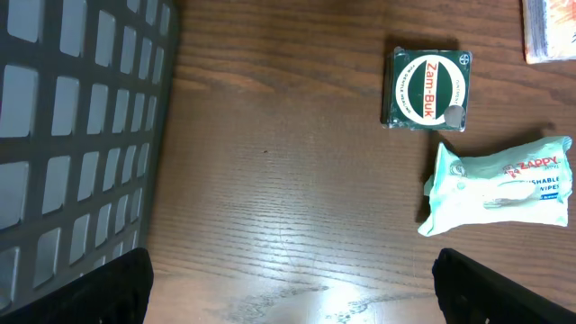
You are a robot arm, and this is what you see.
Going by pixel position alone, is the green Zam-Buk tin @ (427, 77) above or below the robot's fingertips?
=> above
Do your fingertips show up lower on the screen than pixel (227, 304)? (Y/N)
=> N
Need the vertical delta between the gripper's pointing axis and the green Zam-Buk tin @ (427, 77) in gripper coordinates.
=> up by 3 cm
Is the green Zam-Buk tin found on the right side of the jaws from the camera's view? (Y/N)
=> Y
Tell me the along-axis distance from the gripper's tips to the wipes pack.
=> 12 cm
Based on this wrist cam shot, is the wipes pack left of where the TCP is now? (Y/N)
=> N
